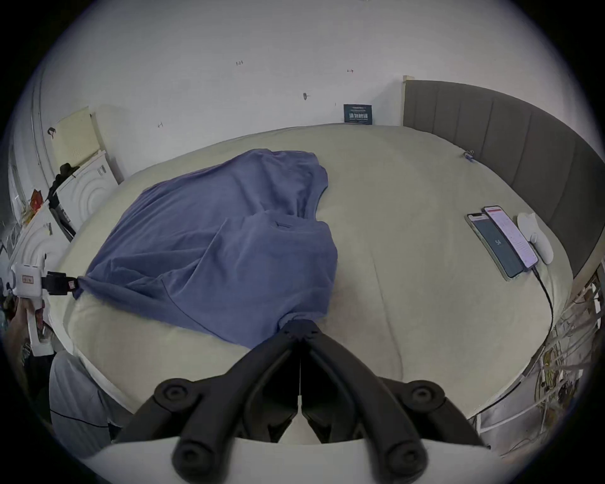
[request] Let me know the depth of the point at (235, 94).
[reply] about 74.7cm
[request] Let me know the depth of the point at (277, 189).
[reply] about 30.6cm
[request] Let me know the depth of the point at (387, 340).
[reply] about 14.1cm
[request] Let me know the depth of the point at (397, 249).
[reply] about 20.5cm
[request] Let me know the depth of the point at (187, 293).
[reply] about 16.3cm
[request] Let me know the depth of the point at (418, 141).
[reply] about 49.8cm
